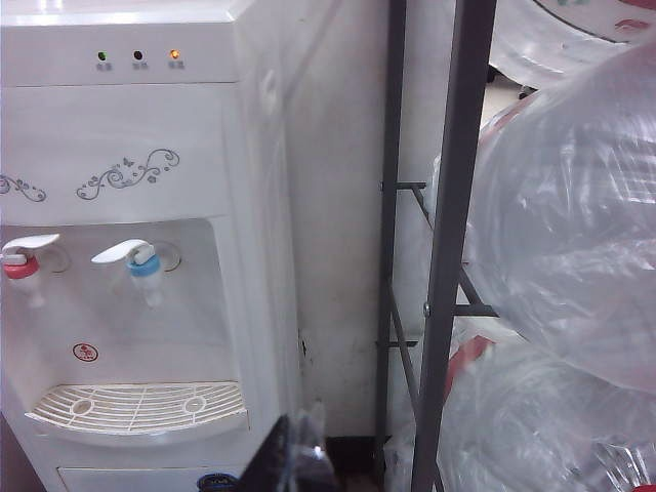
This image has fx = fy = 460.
Gripper needs to go left or right to reach the dark metal rack @ (x=451, y=257)? Return JSON.
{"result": "right"}
Given the gripper's current pointing direction, how far ahead of the fingertips is the dark metal rack @ (x=451, y=257) (m)? Return JSON.
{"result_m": 0.234}
Tell me whether the white vertical switch @ (x=118, y=251) is left or right of the end effector. Return JSON.
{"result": "left"}
Approach-axis distance from fingertips to the white vertical switch @ (x=118, y=251), please. Answer in m. Return JSON.
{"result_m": 0.240}
